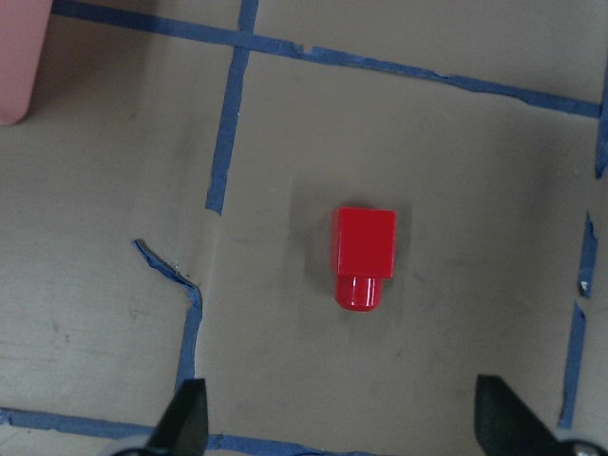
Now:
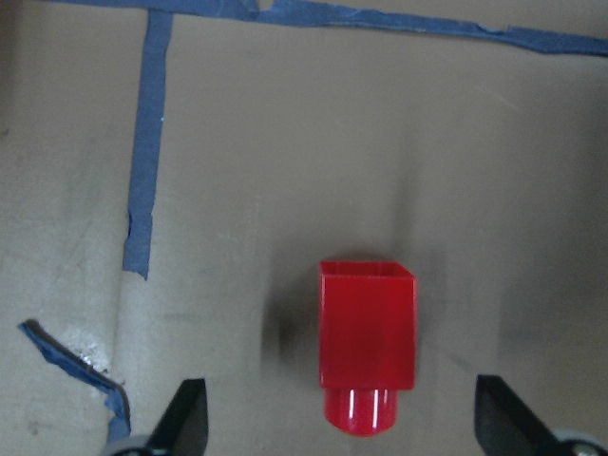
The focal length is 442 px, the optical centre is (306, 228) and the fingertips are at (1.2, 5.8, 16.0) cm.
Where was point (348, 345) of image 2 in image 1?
[354, 248]
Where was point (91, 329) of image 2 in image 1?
[181, 247]
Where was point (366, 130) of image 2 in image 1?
[364, 130]
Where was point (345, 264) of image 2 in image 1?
[352, 205]
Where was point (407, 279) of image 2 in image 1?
[390, 211]
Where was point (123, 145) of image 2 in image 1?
[211, 128]
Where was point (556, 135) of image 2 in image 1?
[478, 141]
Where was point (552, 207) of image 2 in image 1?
[476, 183]
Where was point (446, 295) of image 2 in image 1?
[410, 235]
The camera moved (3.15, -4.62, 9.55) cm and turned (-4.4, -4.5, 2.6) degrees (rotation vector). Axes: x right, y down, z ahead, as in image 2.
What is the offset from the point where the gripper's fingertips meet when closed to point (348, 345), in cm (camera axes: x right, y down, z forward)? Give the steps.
In image 1: (354, 248)
Lens distortion: small
Corrected for the turn = (354, 248) rotated by (4.4, 4.5, -2.6) degrees = (390, 211)
Disparity in y = 211 − 345 = -134 px
Pixels from centre = 211 − 228 = -17 px
Depth = (focal length × move down − pixels from centre × move ahead) / disparity = (442 × (-4.62) − (-17) × 9.55) / (-134) = (-2042.04 − (-162.35)) / (-134) = -1879.69 / (-134) = 14.0 cm
Right of the camera = (x − centre x) × depth / focal length = (348 − 306) × 14.0 / 442 = 1.3 cm
Down from the camera = (y − centre y) × depth / focal length = (345 − 228) × 14.0 / 442 = 3.7 cm
Offset = (right, down, depth) − fingertips = (1.3, 3.7, 14.0) − (1.2, 5.8, 16.0) = (0.1, -2.1, -2.0) cm
Between the fingers? no
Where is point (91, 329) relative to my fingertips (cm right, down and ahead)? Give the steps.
In image 1: (181, 247)
Lens distortion: small
Corrected for the turn = (181, 247) rotated by (4.4, 4.5, -2.6) degrees = (218, 218)
Disparity in x = 218 − 91 = 127 px
Pixels from centre = 218 − 306 = -88 px
Depth = (focal length × move right − pixels from centre × move ahead) / disparity = (442 × 3.15 − (-88) × 9.55) / 127 = (1392.3 − (-840.4)) / 127 = 2232.7 / 127 = 17.6 cm
Right of the camera = (x − centre x) × depth / focal length = (91 − 306) × 17.6 / 442 = -8.6 cm
Down from the camera = (y − centre y) × depth / focal length = (329 − 228) × 17.6 / 442 = 4.0 cm
Offset = (right, down, depth) − fingertips = (-8.6, 4.0, 17.6) − (1.2, 5.8, 16.0) = (-9.8, -1.8, 1.6) cm
Between the fingers? no
